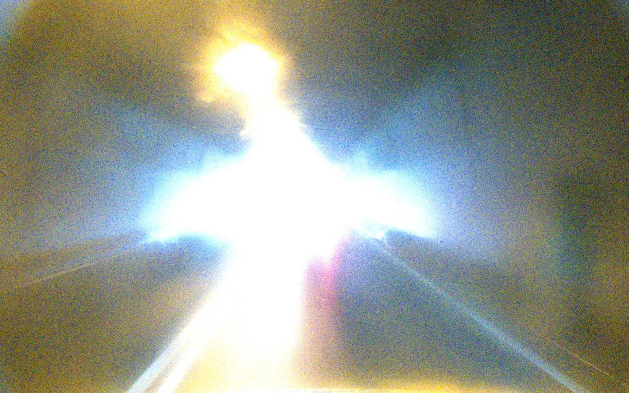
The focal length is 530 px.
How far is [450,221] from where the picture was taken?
47.6ft

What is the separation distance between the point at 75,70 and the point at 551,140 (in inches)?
436

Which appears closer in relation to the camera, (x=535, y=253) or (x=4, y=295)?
(x=4, y=295)

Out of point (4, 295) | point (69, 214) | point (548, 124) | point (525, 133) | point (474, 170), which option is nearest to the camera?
point (4, 295)

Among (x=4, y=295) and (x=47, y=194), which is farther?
(x=47, y=194)

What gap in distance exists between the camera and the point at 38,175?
12834 millimetres

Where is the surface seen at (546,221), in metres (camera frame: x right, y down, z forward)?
(3.70, 0.43, 8.63)

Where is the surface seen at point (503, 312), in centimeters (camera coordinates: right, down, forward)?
(244, 150, 701)

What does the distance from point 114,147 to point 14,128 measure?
20.1 feet

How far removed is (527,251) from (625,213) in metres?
2.86

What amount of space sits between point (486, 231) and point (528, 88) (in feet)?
11.5

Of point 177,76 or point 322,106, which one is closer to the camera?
point 177,76

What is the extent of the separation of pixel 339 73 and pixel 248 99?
624cm

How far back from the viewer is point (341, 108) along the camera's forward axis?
21.5 meters

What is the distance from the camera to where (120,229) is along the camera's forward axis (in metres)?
17.6

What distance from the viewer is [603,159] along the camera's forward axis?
7.12 meters

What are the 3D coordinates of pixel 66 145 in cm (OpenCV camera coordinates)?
(-672, -120, 1407)

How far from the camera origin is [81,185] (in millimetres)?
15414

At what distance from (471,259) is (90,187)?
11107 millimetres

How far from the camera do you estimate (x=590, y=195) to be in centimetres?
813

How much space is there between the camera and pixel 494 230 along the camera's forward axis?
35.4ft

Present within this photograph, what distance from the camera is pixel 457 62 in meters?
12.2

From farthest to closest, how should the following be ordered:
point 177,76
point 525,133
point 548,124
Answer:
point 177,76 → point 525,133 → point 548,124
